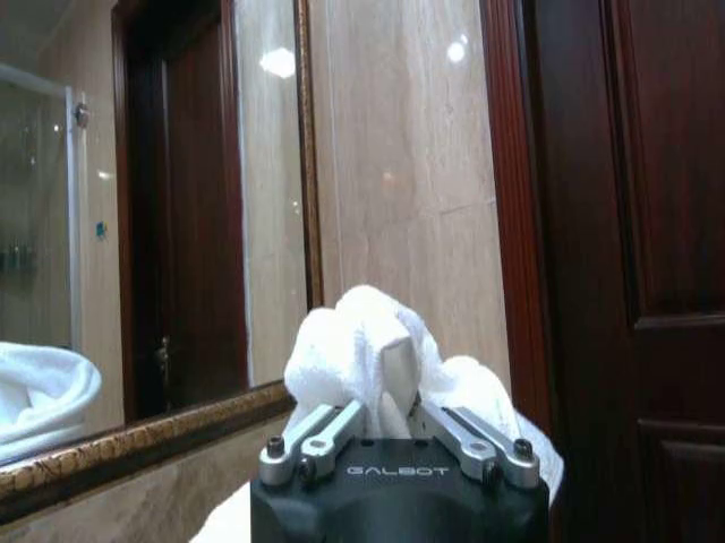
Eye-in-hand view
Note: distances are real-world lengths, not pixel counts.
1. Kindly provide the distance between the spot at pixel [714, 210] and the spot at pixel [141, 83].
180.8 cm
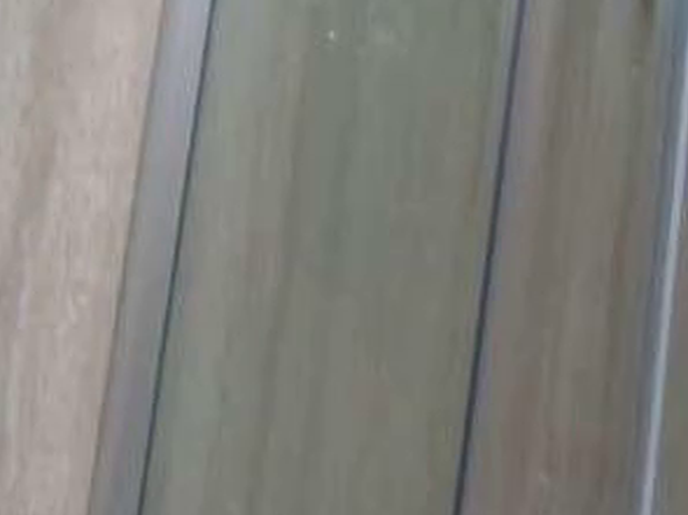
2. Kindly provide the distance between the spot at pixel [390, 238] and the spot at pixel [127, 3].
33.4 cm
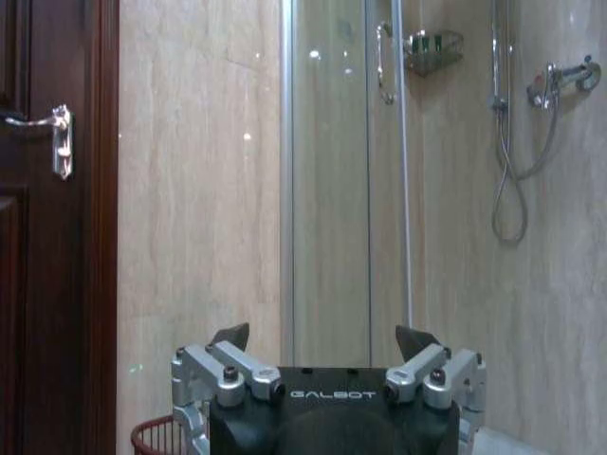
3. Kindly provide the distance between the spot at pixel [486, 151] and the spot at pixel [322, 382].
145.7 cm
